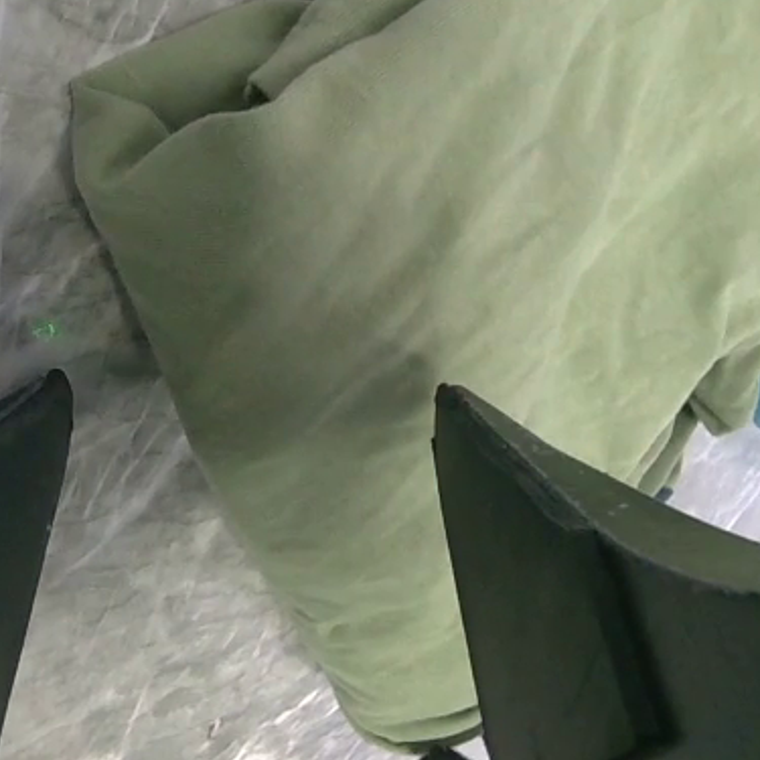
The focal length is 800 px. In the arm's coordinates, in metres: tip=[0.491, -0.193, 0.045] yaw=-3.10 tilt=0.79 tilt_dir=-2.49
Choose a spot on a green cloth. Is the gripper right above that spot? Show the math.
Green cloth: pixel (538, 167)
Spot straight below the gripper: (248, 396)
Error right in the picture ≈ 0.066 m
Error up in the picture ≈ 0.034 m
Picture right, in the arm's axes = (cos(yaw), sin(yaw)) = (cos(-3.10), sin(-3.10)) = (-0.999, -0.042)
Picture up, in the arm's axes = (-sin(yaw), cos(yaw)) = (0.042, -0.999)
Move = error right · picture right + error up · picture up = 0.066 · (-0.999, -0.042) + 0.034 · (0.042, -0.999) = (-0.065, -0.037) m
New position = tip + move = (0.491, -0.193) + (-0.065, -0.037) = (0.426, -0.230) m
Distance to move = √((-0.065)² + (-0.037)²) = 0.075 m
Lined up (within 0.02 m)? 0.075 ≥ 0.02, so no
